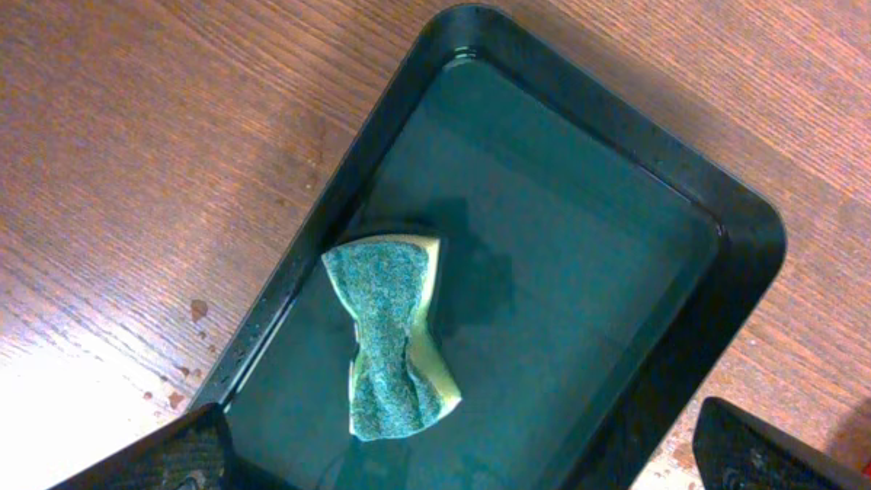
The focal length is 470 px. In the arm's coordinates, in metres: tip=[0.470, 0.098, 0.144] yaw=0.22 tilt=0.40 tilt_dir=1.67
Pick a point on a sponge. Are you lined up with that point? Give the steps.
Sponge: pixel (383, 266)
Spot straight below the gripper: (450, 308)
Gap right in the image ≈ -0.031 m
Gap up in the image ≈ 0.023 m
Image right, in the arm's axes = (cos(yaw), sin(yaw)) = (cos(0.22), sin(0.22)) = (0.976, 0.218)
Image up, in the arm's axes = (-sin(yaw), cos(yaw)) = (-0.218, 0.976)
Move = gap right * image right + gap up * image up = -0.031 * (0.976, 0.218) + 0.023 * (-0.218, 0.976) = (-0.035, 0.016) m
Target = tip + move = (0.470, 0.098) + (-0.035, 0.016) = (0.435, 0.114) m
Length of the move = sqrt((-0.035)^2 + 0.016^2) = 0.038 m
Lined up (within 0.02 m)? 0.038 >= 0.02, so no
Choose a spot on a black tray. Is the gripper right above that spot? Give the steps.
Black tray: pixel (615, 250)
Spot straight below the gripper: (450, 308)
Gap right in the image ≈ 0.086 m
Gap up in the image ≈ 0.031 m
Image right, in the arm's axes = (cos(yaw), sin(yaw)) = (cos(0.22), sin(0.22)) = (0.976, 0.218)
Image up, in the arm's axes = (-sin(yaw), cos(yaw)) = (-0.218, 0.976)
Move = gap right * image right + gap up * image up = 0.086 * (0.976, 0.218) + 0.031 * (-0.218, 0.976) = (0.077, 0.049) m
Target = tip + move = (0.470, 0.098) + (0.077, 0.049) = (0.547, 0.147) m
Length of the move = sqrt(0.077^2 + 0.049^2) = 0.091 m
Lined up (within 0.02 m)? 0.091 >= 0.02, so no
